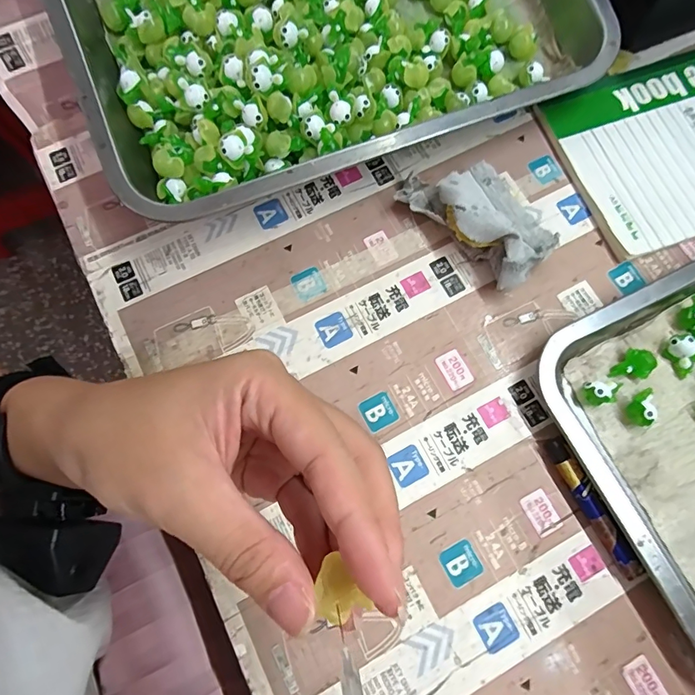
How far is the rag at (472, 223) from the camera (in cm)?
28.8
